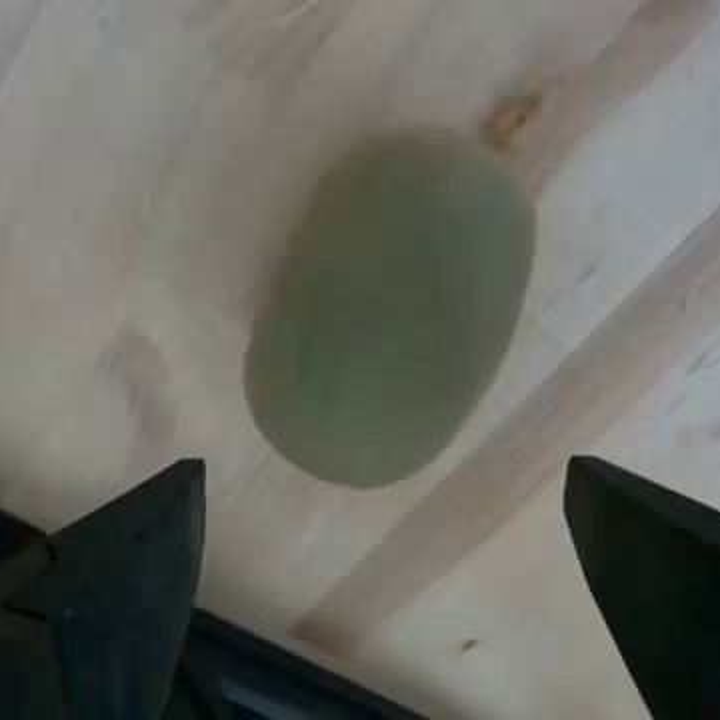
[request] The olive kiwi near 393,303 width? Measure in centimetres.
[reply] Approximately 5.6 cm.
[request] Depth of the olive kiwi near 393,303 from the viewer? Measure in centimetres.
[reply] Around 14.3 cm.
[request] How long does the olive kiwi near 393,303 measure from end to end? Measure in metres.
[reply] Around 0.086 m, longest side.
